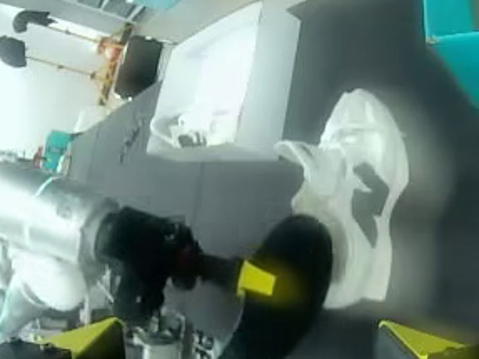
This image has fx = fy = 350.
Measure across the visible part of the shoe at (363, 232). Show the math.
True span: about 24.5 cm
Edge pixels: (331, 116), (382, 298)
Span in pixels = sqrt((382 - 331)^2 + (298 - 116)^2) = 189 px
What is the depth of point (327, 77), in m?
0.558
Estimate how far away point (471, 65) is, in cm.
27.0
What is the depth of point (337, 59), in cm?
54.4
